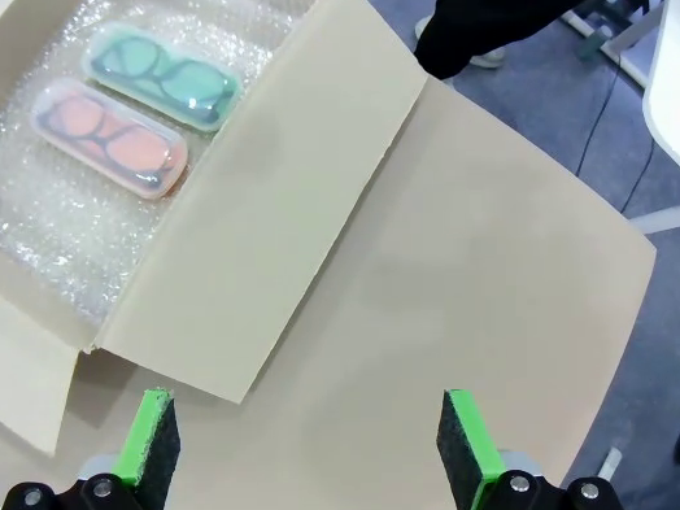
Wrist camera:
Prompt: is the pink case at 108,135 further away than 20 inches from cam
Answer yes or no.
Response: No

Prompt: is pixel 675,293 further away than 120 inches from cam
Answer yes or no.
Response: No

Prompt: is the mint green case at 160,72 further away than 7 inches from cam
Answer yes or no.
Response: Yes

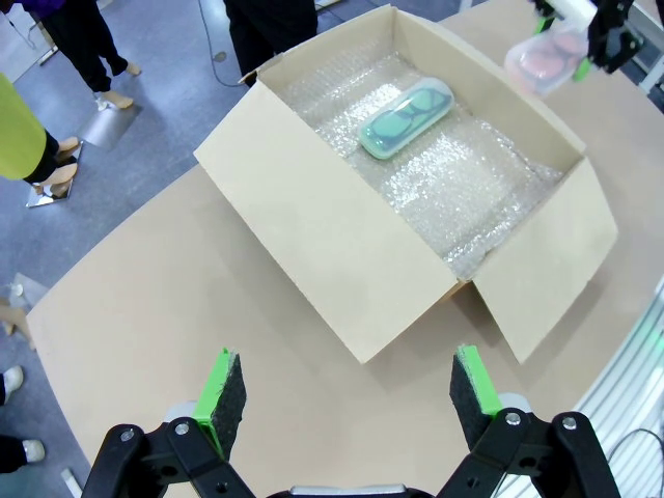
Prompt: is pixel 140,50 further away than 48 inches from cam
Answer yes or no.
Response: Yes

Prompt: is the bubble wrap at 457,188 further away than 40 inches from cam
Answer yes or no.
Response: No

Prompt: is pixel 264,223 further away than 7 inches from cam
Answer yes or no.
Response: Yes

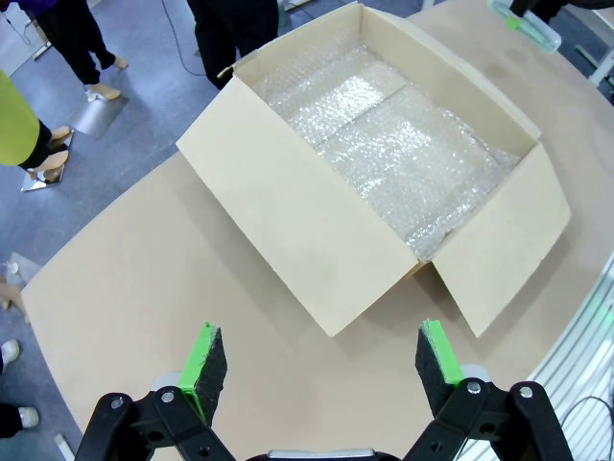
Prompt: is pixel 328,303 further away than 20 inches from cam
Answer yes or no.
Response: No

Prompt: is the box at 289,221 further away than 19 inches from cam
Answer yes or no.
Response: No

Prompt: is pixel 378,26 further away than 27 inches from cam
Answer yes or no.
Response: No

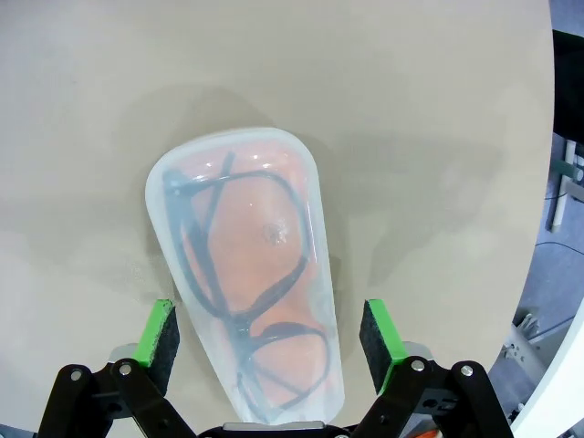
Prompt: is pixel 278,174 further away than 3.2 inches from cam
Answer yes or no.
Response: Yes

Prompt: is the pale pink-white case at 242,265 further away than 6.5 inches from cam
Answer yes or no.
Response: No

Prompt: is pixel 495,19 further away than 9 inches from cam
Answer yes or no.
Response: No

